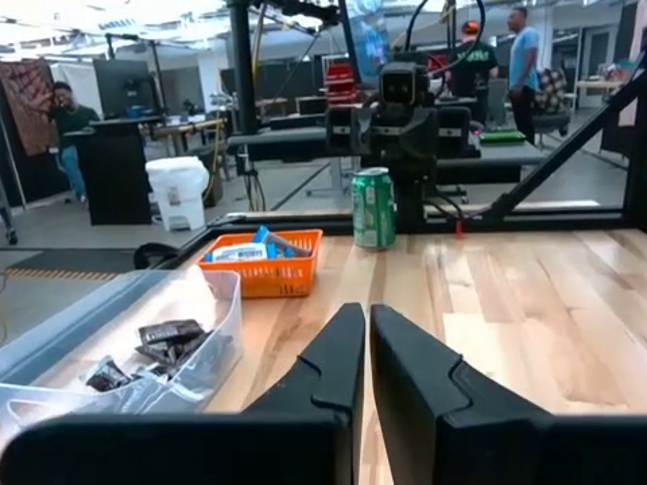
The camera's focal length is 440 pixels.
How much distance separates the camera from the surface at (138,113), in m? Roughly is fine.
4.34 m
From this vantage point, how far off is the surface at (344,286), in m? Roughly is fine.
0.58 m
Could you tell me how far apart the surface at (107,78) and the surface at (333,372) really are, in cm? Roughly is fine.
476 cm
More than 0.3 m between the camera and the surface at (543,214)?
yep
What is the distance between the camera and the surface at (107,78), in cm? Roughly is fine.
409 cm
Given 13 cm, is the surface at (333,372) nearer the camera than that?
yep
